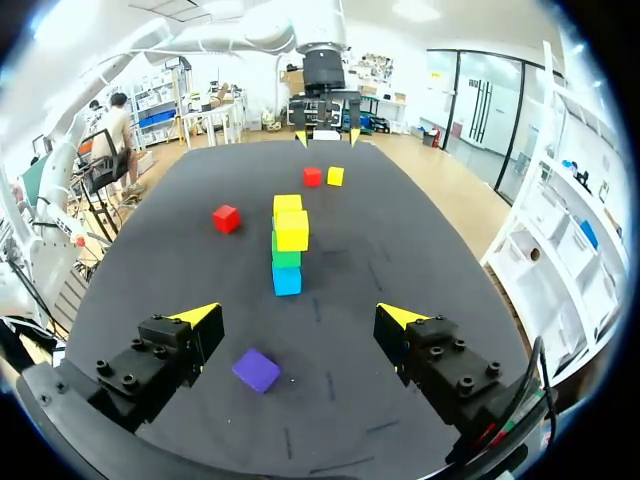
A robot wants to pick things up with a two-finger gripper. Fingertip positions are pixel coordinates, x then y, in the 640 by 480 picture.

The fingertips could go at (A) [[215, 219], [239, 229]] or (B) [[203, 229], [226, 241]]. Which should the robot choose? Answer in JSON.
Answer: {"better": "A", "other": "misses"}

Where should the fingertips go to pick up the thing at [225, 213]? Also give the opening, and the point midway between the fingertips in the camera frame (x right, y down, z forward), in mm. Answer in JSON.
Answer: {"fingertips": [[218, 233], [243, 218]], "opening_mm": 50, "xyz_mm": [-121, -12, 323]}

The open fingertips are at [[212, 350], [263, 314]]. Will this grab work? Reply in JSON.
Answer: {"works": false, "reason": "misses"}

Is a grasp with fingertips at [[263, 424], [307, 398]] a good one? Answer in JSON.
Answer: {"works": false, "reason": "misses"}

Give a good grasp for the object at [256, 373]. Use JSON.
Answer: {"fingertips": [[238, 357], [284, 391]]}

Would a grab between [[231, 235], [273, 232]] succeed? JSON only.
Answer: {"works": false, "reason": "finger_hits_object"}

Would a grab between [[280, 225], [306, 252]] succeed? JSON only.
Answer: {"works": false, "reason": "too_narrow"}

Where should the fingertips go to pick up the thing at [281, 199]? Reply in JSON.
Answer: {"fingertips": [[268, 239], [316, 236]]}

